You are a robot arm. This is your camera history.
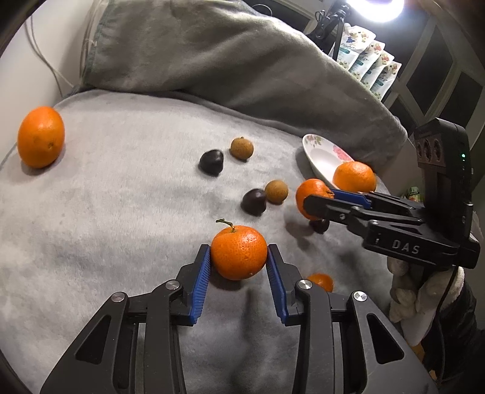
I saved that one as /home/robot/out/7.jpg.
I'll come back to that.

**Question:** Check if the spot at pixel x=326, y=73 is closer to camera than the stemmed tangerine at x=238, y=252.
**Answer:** No

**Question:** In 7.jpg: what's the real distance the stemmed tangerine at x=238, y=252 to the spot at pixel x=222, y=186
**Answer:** It comes to 0.095 m.

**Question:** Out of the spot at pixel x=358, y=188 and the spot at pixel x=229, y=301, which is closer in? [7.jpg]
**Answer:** The spot at pixel x=229, y=301, by the look of it.

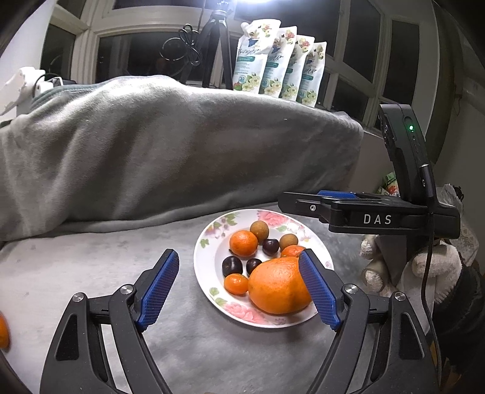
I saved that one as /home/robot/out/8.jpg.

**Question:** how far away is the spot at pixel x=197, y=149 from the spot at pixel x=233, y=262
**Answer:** About 0.150 m, straight-line.

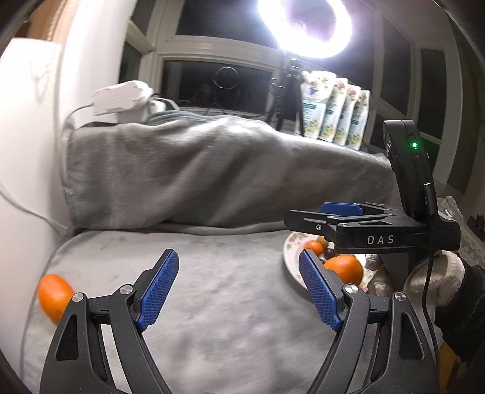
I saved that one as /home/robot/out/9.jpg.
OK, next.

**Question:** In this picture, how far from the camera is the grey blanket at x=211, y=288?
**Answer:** Looks like 0.248 m.

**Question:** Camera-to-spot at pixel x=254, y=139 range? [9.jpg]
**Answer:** It's about 0.304 m away.

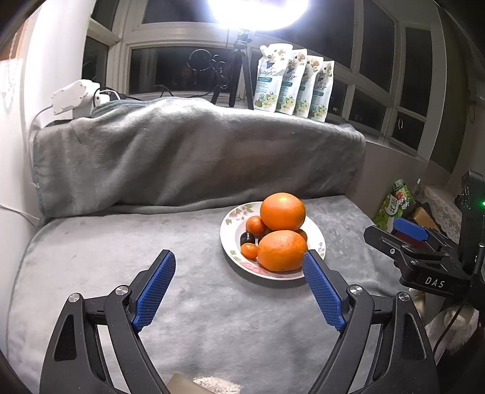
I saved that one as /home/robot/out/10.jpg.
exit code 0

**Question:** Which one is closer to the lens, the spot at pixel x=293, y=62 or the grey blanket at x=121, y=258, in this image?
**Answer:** Pretty sure it's the grey blanket at x=121, y=258.

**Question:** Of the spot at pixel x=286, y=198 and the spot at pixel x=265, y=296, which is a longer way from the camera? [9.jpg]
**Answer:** The farther one is the spot at pixel x=286, y=198.

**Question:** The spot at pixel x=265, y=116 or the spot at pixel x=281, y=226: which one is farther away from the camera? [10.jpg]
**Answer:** The spot at pixel x=265, y=116 is the farther one.

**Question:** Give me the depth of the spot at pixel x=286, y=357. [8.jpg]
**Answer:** It's about 0.137 m away.

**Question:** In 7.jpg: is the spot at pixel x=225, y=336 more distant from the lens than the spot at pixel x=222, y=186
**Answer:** No

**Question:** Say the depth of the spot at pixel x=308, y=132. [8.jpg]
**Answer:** The camera is 0.307 m from the spot at pixel x=308, y=132.

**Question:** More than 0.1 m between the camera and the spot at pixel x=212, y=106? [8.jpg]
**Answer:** Yes

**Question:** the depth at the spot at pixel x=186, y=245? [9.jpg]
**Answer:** Roughly 0.314 m.

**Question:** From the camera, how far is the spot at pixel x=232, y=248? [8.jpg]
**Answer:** 0.233 m from the camera.

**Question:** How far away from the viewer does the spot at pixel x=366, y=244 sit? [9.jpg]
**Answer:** About 0.098 m from the camera.

